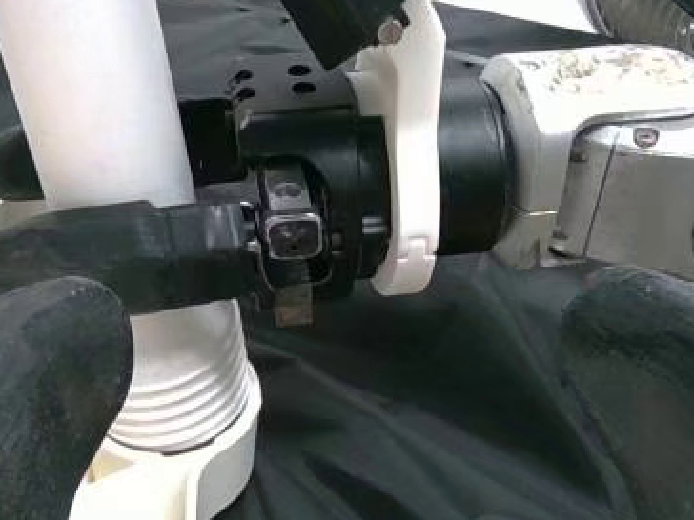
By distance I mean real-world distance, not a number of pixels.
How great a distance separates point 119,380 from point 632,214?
140mm

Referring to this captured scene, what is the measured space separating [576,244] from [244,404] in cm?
9.7

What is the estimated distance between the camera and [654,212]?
0.193 meters

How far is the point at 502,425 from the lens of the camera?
0.246 meters

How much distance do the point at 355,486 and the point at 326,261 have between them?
0.260 feet

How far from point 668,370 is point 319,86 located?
118 mm

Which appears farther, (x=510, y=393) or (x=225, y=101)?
(x=510, y=393)

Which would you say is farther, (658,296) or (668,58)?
(668,58)

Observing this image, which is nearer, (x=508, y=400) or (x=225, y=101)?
(x=225, y=101)

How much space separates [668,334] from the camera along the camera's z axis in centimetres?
8.1

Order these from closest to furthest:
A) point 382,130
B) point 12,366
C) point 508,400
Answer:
point 12,366
point 382,130
point 508,400

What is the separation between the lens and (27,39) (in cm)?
15.0

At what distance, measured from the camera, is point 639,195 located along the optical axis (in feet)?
0.626

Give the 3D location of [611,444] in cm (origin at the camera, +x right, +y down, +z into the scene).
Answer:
(3.2, 2.2, 9.7)

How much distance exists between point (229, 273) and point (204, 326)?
0.096 feet

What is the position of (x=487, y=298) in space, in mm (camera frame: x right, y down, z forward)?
(49, 14, 282)

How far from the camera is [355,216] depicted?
0.174m

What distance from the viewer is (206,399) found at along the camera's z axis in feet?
0.646

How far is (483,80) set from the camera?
0.656ft

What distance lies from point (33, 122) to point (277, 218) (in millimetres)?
56

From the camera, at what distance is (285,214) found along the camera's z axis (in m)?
0.162

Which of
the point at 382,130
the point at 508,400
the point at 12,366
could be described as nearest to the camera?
the point at 12,366

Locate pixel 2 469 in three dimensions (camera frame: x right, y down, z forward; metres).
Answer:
(-0.029, 0.018, 0.063)
